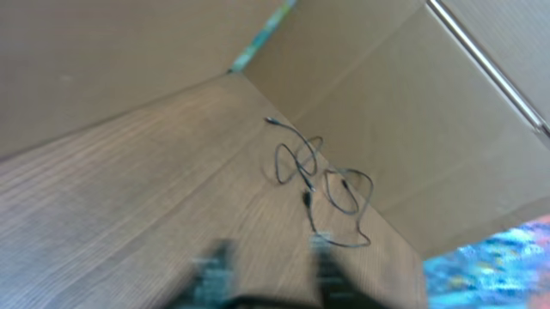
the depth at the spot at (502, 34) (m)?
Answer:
roughly 0.580 m
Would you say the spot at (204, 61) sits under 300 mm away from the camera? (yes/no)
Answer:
no
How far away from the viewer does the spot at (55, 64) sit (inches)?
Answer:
roughly 10.6 in
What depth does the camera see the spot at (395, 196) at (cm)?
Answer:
roughly 81.6 cm
